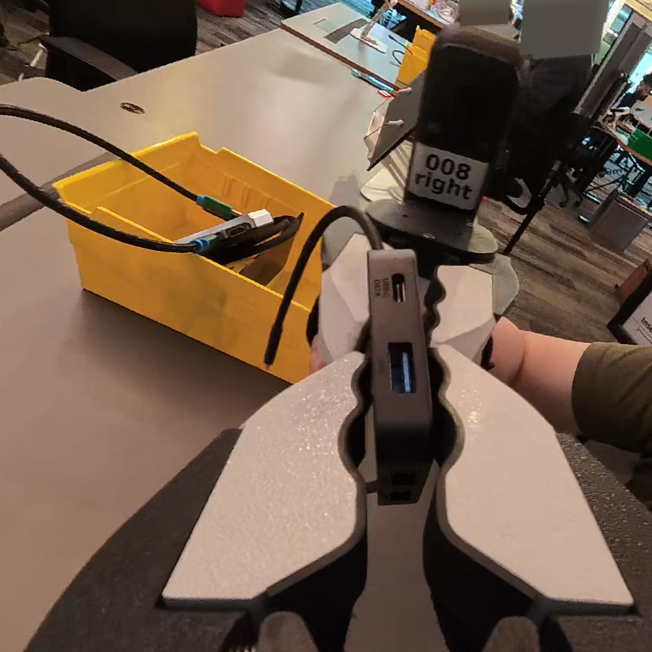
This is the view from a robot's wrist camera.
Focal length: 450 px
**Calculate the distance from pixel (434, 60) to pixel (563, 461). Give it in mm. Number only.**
195

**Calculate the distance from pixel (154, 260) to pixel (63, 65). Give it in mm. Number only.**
1046

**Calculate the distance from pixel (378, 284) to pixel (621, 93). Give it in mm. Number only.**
2000

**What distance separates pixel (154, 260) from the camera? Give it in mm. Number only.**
416

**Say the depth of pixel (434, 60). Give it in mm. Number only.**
210

